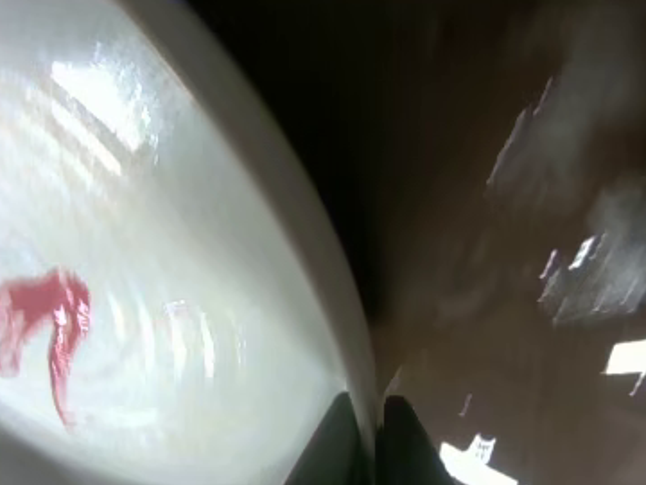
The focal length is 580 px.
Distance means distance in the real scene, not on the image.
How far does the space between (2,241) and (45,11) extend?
2.29 inches

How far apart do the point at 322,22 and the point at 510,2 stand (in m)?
0.027

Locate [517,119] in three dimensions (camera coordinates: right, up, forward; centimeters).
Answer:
(2.8, 1.8, 8.1)

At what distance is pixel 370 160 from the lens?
0.095 meters

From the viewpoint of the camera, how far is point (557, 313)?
98mm

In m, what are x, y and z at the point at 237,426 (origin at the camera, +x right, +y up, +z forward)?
(-0.019, -0.041, 0.135)

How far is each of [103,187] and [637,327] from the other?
102 millimetres

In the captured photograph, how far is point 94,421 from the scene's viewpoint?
0.501 ft

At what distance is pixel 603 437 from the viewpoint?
110 millimetres

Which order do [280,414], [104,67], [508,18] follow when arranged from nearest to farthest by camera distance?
[508,18], [104,67], [280,414]

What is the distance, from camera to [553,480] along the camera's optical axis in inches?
4.80

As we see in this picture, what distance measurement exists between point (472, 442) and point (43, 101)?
0.110 m

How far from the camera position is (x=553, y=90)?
0.077 m

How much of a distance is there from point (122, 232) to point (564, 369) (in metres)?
0.090

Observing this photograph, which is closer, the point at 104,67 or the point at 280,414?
the point at 104,67

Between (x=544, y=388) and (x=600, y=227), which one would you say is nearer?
(x=600, y=227)

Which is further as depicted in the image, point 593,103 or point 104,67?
point 104,67

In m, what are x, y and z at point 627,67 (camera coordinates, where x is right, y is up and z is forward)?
(0.040, 0.023, 0.072)

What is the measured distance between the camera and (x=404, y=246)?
0.335ft

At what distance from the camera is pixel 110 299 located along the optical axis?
0.133 m

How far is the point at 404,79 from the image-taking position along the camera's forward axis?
0.085 m

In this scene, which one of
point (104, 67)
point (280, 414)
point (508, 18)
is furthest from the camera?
point (280, 414)
